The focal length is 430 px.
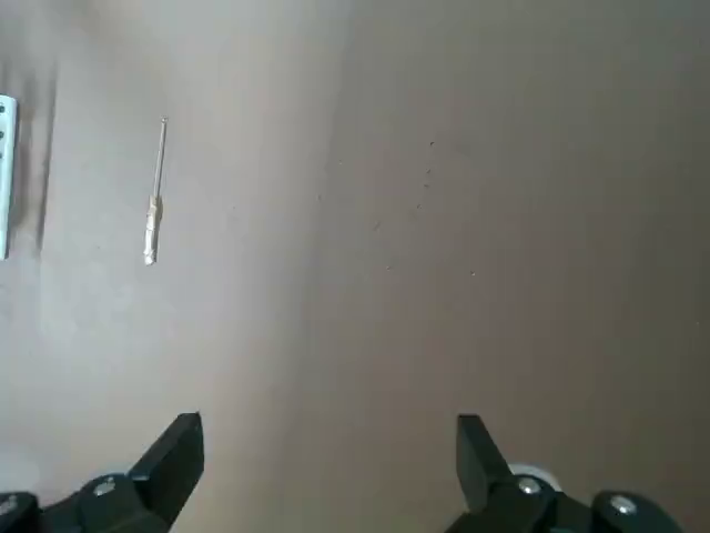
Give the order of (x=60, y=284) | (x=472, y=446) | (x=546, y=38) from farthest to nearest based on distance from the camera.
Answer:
(x=60, y=284)
(x=546, y=38)
(x=472, y=446)

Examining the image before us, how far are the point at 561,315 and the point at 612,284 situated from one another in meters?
0.079

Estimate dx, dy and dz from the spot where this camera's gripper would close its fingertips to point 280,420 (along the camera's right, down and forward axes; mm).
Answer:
(-100, 161, 452)

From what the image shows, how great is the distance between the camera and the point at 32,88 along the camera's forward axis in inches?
22.50

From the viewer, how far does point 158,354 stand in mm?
603

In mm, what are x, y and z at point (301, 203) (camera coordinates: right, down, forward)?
(-74, -87, 577)

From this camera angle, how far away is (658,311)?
578 mm

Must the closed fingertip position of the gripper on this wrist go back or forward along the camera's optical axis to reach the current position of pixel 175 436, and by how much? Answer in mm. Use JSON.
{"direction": "back", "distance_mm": 33}

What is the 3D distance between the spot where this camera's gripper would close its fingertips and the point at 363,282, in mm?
432

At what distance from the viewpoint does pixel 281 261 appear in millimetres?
586

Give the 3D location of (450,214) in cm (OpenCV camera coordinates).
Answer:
(12.6, -7.1, 57.3)

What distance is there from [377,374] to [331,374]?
2.55 inches

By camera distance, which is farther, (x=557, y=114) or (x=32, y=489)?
(x=32, y=489)

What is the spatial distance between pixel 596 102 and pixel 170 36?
0.564 m

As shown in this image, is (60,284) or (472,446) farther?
(60,284)

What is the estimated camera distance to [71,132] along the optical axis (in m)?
0.576

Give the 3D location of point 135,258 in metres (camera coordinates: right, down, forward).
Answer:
(-0.305, -0.014, 0.590)

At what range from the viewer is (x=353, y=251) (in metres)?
0.582

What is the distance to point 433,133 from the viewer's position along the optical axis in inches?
22.17

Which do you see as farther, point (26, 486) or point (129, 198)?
point (26, 486)

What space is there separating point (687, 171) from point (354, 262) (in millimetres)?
453

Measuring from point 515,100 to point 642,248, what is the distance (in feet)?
0.855

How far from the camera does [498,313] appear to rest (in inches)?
22.99

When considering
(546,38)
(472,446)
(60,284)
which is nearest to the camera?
(472,446)

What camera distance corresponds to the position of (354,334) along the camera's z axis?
59.3 centimetres

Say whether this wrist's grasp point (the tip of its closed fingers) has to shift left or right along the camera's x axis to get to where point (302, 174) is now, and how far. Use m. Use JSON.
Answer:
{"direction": "left", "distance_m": 0.064}

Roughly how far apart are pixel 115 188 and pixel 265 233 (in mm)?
214
